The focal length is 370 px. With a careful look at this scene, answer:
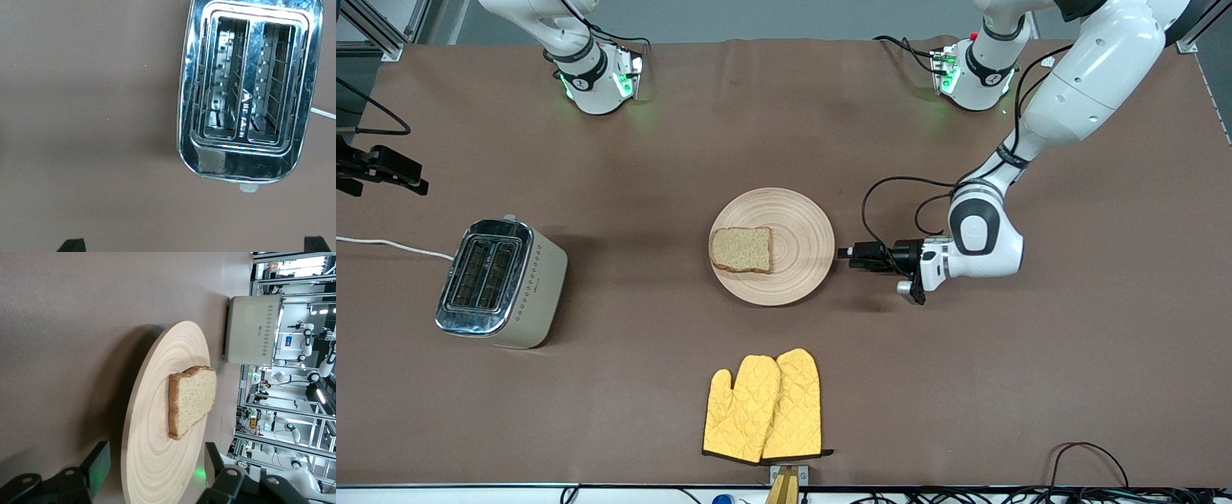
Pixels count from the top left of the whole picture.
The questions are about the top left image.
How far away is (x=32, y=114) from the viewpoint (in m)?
0.64

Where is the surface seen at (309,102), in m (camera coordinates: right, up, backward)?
(0.166, 0.027, -0.415)

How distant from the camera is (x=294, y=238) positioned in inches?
25.33

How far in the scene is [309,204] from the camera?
0.63m

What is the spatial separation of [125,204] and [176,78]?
0.778 ft

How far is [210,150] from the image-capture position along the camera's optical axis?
0.44m

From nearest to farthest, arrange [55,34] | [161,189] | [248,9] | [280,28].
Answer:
1. [248,9]
2. [280,28]
3. [55,34]
4. [161,189]

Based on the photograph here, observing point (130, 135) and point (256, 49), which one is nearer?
point (256, 49)

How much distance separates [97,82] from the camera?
616 millimetres

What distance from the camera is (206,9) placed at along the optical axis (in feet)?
1.32

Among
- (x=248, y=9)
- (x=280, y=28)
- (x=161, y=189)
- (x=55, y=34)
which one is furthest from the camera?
(x=161, y=189)

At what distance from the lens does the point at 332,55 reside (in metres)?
0.56

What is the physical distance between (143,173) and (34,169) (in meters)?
0.19

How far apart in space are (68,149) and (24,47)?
17.8 centimetres

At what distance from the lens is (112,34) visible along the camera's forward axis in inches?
23.41

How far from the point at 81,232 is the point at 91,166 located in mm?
125

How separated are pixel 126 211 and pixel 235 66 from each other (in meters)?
0.33

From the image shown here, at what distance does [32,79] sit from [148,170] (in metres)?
0.24

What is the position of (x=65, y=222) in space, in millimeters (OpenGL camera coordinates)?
(-176, -167, -682)

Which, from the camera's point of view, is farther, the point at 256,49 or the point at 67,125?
the point at 67,125

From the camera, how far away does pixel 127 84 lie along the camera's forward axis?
0.61 m

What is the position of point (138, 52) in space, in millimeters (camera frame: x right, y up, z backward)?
(-45, 118, -597)
